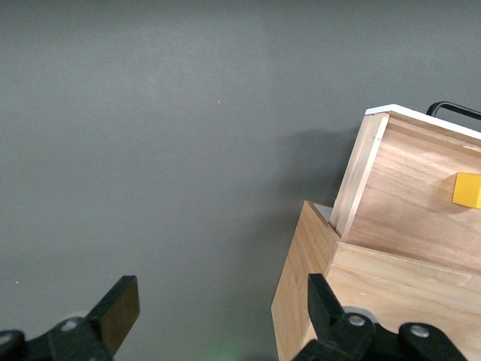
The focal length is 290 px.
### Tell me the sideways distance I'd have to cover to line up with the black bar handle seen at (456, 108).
right: 314 millimetres

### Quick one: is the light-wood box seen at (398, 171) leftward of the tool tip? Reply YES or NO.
NO

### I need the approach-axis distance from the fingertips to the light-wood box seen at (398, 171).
301 millimetres

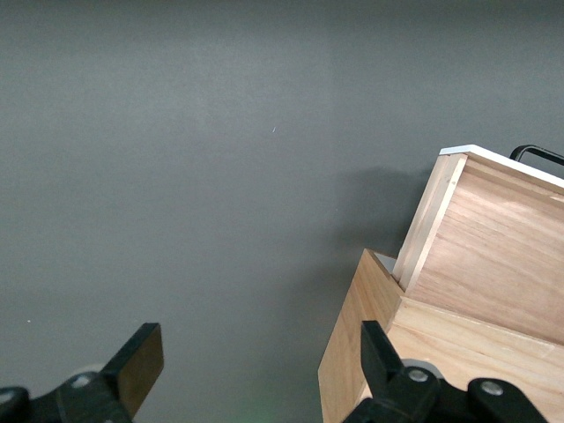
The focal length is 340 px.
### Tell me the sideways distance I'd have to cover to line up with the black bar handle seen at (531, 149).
right: 322 millimetres

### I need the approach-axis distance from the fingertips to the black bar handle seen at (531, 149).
275 millimetres

